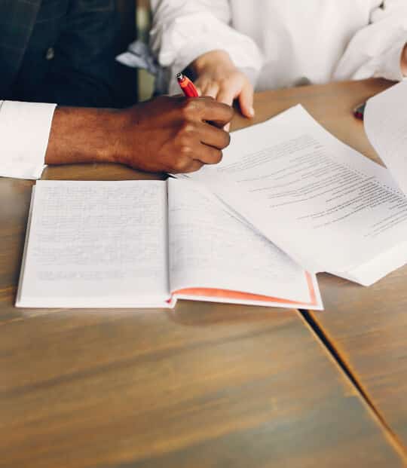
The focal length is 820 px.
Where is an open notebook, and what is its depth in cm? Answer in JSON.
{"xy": [149, 249], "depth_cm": 84.5}
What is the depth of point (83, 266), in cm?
82.4
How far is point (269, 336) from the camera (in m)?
0.78
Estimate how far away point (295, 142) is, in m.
1.03
